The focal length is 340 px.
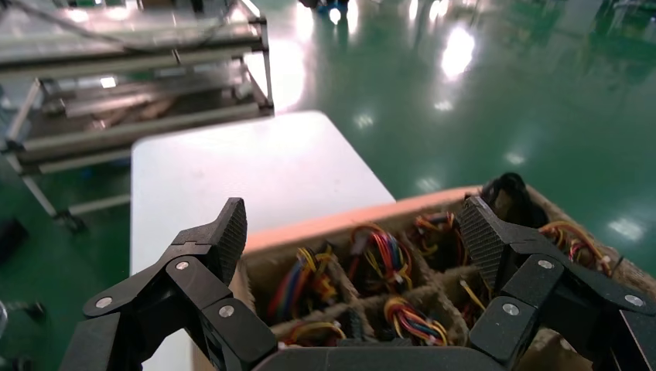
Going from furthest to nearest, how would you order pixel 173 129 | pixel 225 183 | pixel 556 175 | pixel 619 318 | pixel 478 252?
1. pixel 556 175
2. pixel 173 129
3. pixel 225 183
4. pixel 478 252
5. pixel 619 318

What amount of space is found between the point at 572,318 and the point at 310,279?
0.853 ft

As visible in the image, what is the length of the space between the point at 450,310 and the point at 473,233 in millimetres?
223

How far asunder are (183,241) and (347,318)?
0.757 feet

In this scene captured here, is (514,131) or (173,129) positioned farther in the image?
(514,131)

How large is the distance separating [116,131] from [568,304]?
1546 millimetres

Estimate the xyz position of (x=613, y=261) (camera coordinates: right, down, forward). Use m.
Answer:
(0.290, 0.075, 0.343)

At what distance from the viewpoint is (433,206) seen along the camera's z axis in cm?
41.2

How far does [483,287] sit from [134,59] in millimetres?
1304

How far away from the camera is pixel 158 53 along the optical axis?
1.193 metres

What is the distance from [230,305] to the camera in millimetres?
82

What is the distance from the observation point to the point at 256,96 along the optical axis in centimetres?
159.7

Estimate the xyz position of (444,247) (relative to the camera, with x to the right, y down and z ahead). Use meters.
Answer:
(0.141, 0.072, 0.415)

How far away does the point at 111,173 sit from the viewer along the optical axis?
1.734 m

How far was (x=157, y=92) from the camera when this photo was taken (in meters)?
1.611

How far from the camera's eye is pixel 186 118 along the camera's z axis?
1.412 m

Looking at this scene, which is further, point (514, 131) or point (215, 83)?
point (514, 131)

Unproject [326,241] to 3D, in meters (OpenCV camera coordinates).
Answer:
(-0.004, 0.053, 0.341)

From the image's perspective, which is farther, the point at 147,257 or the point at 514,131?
the point at 514,131

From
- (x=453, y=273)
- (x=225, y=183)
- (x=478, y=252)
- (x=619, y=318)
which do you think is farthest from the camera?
(x=225, y=183)

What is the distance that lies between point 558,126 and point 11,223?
10.544 ft

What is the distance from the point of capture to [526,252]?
10.5 cm

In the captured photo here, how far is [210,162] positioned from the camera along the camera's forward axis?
83.3cm
